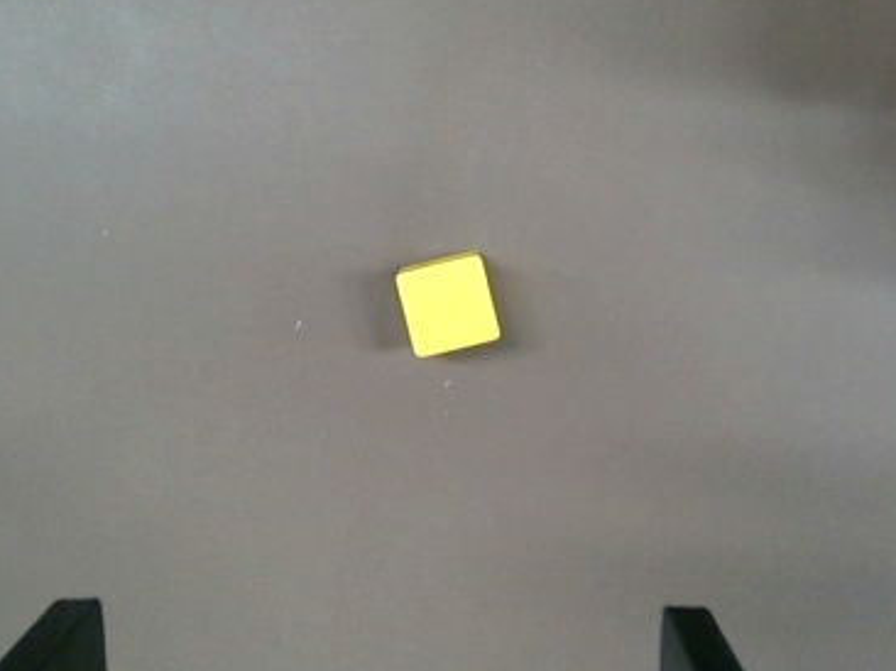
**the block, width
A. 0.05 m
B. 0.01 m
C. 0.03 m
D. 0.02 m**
A. 0.05 m

